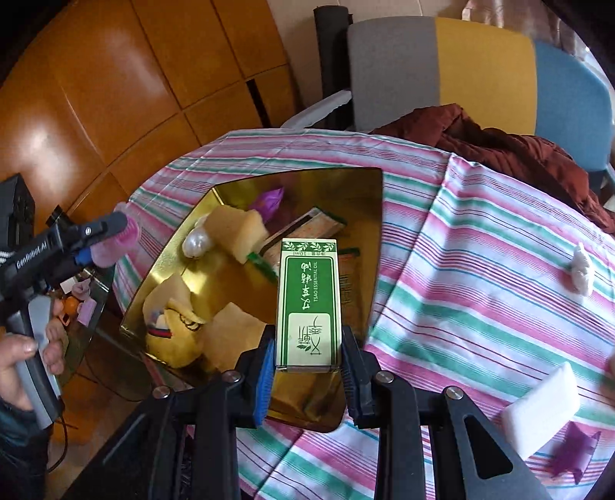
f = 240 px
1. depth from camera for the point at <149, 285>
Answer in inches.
About 10.4in
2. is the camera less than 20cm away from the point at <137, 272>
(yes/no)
No
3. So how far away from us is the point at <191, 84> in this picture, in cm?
About 68.0cm
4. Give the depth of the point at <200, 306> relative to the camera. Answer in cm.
About 27.7cm
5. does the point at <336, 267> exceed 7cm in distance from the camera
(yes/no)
Yes
